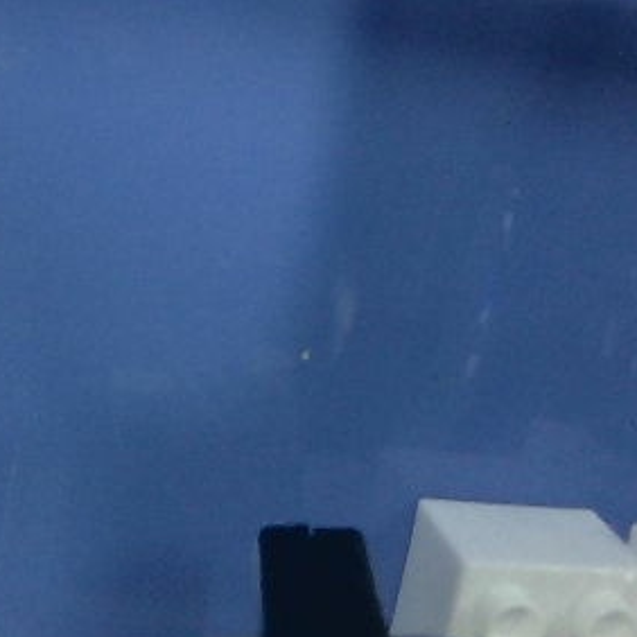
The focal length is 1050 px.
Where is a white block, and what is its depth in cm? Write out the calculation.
Pixel: (540, 588)
Edge pixels: (402, 579), (636, 630)
Apparent span = √((636 - 402)² + (630 - 579)²) = 239 px
Real span ≈ 3.6 cm
Depth = focal length · real span / apparent span = 1050 · 3.6 / 239 = 15.8 cm
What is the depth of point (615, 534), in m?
0.17
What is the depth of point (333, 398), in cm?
16.5
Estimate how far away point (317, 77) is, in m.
0.15
